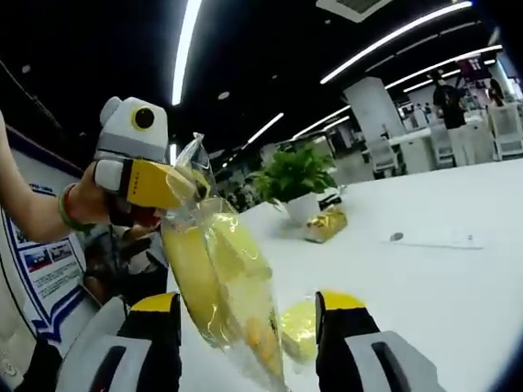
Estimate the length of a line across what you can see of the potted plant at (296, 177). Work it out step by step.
Real size ≈ 27.3 cm
Edge pixels: (279, 204), (314, 151)
Size in the image = √((314 − 279)² + (204 − 151)²) = 64 px
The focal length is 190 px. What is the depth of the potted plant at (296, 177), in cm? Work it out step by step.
Distance = focal length × real size / size in the image = 190 × 27.3 / 64 = 81.0 cm
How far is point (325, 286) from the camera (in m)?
0.376
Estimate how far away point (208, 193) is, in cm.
9.6
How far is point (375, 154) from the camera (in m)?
2.714
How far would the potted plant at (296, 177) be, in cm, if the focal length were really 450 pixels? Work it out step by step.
Distance = focal length × real size / size in the image = 450 × 27.3 / 64 = 192.0 cm
